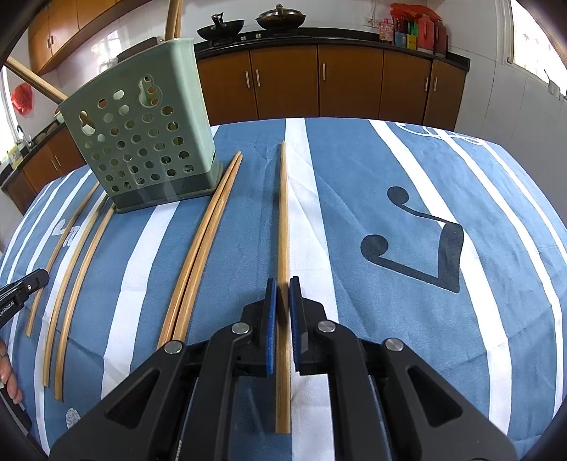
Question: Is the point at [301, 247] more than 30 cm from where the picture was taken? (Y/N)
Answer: N

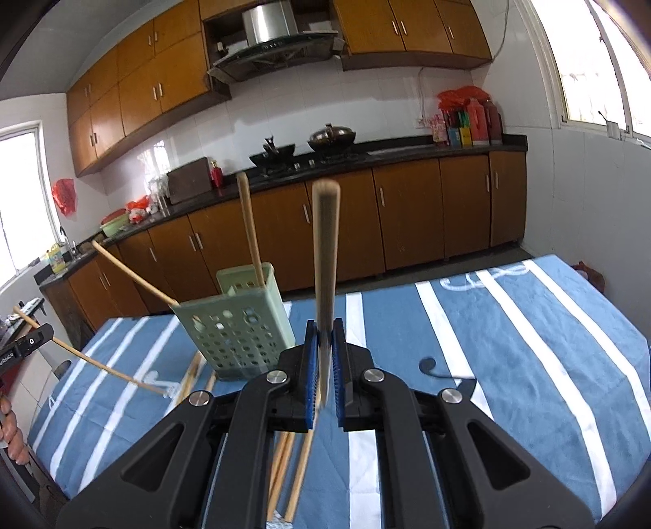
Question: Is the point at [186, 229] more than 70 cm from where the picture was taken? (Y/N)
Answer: Y

